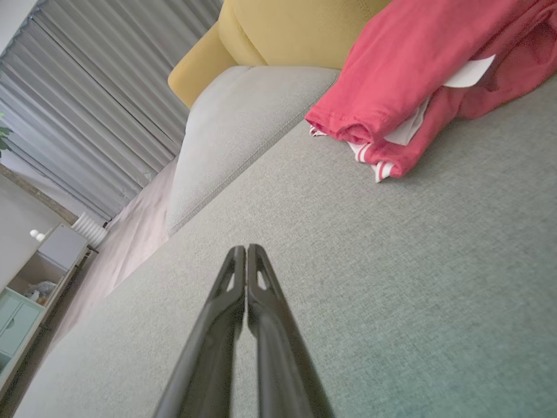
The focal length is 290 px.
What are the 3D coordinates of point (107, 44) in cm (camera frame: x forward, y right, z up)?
(303.8, -187.1, 181.7)

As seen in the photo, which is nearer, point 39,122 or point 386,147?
point 386,147

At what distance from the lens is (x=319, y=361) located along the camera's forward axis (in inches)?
6.27

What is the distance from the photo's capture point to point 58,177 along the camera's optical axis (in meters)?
3.446

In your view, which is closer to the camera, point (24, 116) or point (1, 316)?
point (1, 316)

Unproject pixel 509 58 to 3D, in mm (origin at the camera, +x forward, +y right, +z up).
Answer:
(204, 149, 97)

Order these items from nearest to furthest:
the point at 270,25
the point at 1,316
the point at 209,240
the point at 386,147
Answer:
the point at 386,147
the point at 209,240
the point at 270,25
the point at 1,316

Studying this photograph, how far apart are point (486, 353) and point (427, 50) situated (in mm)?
192

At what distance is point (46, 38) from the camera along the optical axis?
2.864m

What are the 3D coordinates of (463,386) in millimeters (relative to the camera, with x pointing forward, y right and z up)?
(122, 78, -75)

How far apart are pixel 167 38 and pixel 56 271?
271.1cm

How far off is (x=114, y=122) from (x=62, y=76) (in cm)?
70.5

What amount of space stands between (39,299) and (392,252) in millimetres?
2940

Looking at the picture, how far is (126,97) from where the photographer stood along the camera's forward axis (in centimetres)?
329.3

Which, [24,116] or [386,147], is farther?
[24,116]

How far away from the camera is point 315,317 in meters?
0.178

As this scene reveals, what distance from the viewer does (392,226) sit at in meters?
0.191

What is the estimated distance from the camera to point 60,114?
317.7 cm

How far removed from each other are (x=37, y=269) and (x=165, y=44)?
2691mm

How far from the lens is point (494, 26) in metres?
0.199

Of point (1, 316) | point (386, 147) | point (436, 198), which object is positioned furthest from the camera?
point (1, 316)

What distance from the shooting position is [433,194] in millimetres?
190

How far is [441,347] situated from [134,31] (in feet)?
12.820
